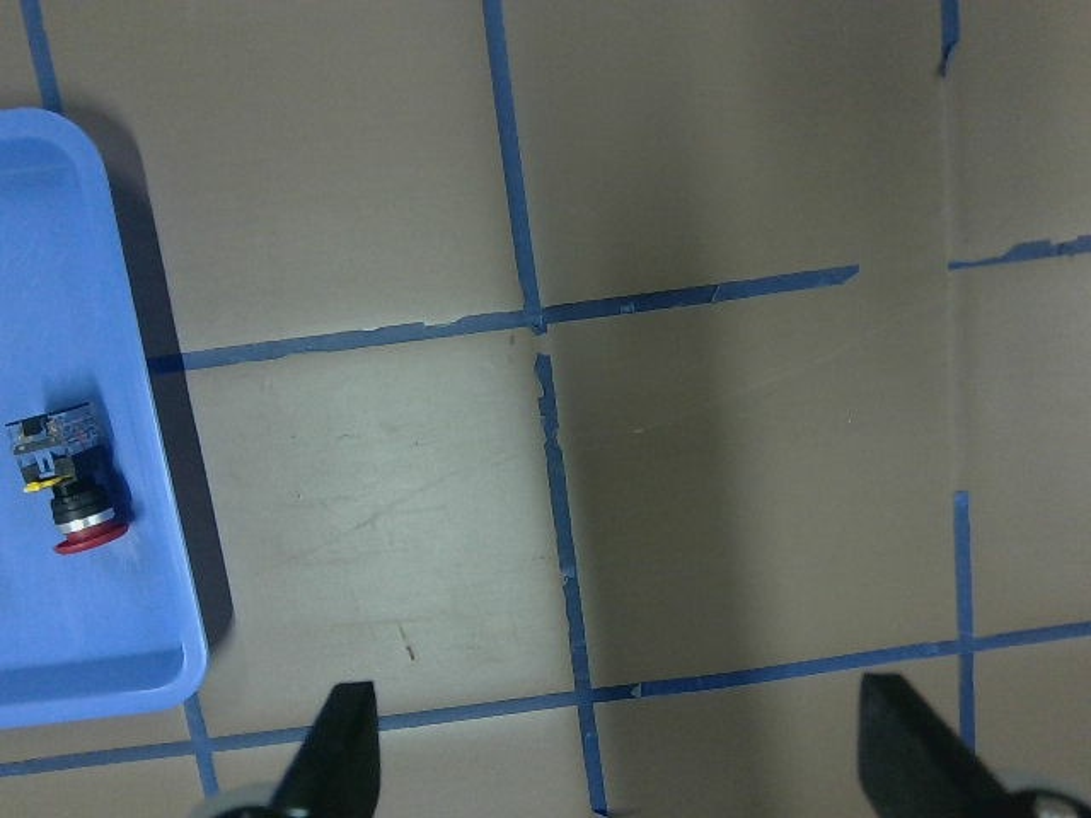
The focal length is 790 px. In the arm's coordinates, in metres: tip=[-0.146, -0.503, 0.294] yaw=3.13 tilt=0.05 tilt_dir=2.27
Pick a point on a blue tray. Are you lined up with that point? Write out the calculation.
Blue tray: pixel (99, 626)
Where the gripper would land: (558, 433)
Offset right in the picture ≈ -0.278 m
Offset up in the picture ≈ -0.111 m
Picture right, in the arm's axes = (cos(yaw), sin(yaw)) = (cos(3.13), sin(3.13)) = (-1.000, 0.012)
Picture up, in the arm's axes = (-sin(yaw), cos(yaw)) = (-0.012, -1.000)
Move = offset right × picture right + offset up × picture up = -0.278 × (-1.000, 0.012) + (-0.111) × (-0.012, -1.000) = (0.279, 0.108) m
Target = tip + move = (-0.146, -0.503) + (0.279, 0.108) = (0.133, -0.395) m
Length of the move = √(0.279² + 0.108²) = 0.299 m
Lined up (within 0.02 m)? 0.299 ≥ 0.02, so no
